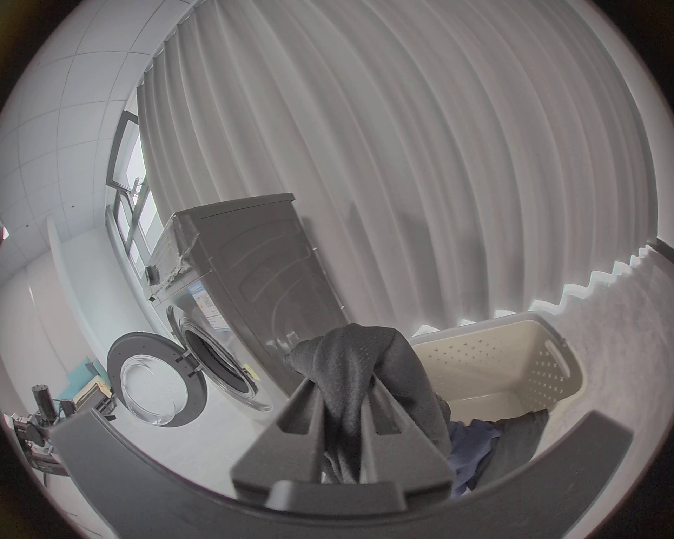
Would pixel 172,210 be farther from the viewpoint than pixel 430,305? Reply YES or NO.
YES
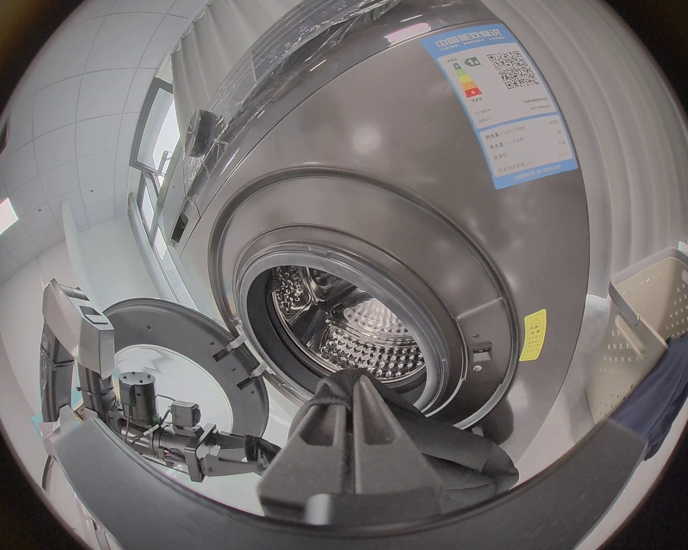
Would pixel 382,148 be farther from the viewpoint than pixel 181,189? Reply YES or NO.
NO
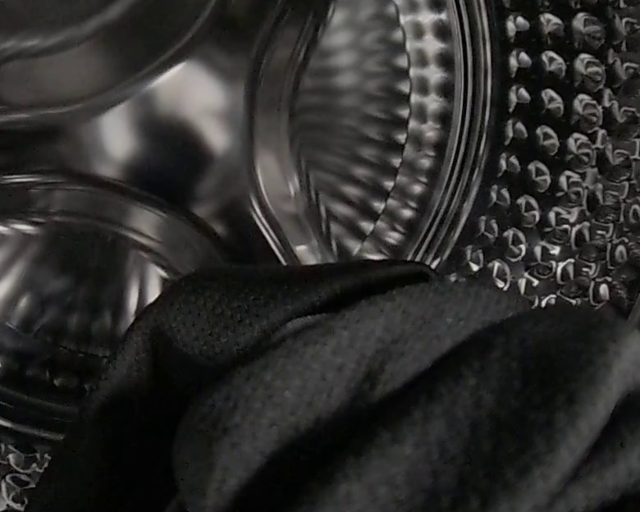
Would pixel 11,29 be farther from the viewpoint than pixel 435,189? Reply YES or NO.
NO
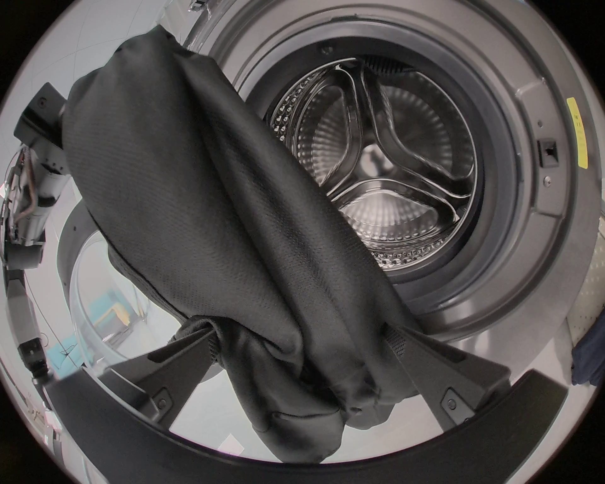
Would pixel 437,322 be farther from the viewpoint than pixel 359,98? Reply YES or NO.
NO
